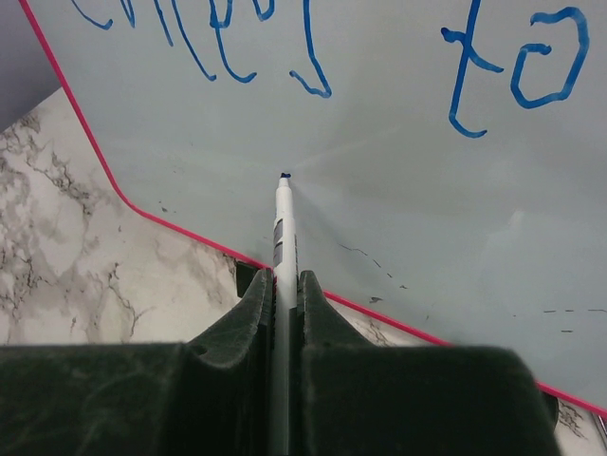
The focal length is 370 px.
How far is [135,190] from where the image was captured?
0.926ft

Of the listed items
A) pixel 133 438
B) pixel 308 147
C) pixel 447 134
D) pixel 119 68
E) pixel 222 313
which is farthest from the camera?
pixel 222 313

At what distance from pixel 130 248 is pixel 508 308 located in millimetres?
284

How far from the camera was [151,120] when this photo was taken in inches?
8.43

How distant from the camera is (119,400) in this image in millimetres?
32

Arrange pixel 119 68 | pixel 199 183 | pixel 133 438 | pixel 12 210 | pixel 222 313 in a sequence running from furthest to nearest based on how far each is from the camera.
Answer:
1. pixel 12 210
2. pixel 222 313
3. pixel 199 183
4. pixel 119 68
5. pixel 133 438

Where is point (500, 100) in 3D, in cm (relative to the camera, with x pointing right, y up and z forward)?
(6.2, 4.1, 11.7)

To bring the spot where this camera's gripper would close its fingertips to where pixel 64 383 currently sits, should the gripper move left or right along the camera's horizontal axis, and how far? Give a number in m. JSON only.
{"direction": "left", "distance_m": 0.016}

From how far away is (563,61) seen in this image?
103mm

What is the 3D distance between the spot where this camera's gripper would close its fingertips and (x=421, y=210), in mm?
63

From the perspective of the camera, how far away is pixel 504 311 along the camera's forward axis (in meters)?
0.174

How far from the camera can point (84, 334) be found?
292 mm

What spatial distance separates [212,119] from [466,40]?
0.123m

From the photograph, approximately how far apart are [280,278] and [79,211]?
0.295 meters

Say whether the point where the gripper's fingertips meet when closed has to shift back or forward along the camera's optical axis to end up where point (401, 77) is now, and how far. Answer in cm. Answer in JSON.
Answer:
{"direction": "back", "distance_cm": 2.2}

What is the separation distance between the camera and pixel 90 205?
0.342m

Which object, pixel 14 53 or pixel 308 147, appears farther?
pixel 14 53

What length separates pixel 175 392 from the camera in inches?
1.43

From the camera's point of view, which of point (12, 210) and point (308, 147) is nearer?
point (308, 147)

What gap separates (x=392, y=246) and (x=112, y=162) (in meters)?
0.212

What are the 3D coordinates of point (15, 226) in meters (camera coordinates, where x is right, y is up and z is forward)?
(-0.279, 0.004, 0.351)

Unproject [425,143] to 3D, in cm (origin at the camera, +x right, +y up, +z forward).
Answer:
(4.5, 3.3, 13.9)

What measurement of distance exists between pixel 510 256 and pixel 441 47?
0.291ft

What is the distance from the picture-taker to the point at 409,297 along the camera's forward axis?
0.203 m

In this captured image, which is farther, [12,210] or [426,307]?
[12,210]

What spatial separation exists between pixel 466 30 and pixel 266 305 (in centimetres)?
10.0

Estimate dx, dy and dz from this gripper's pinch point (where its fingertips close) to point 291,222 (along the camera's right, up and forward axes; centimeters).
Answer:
(-0.1, 2.3, 1.0)
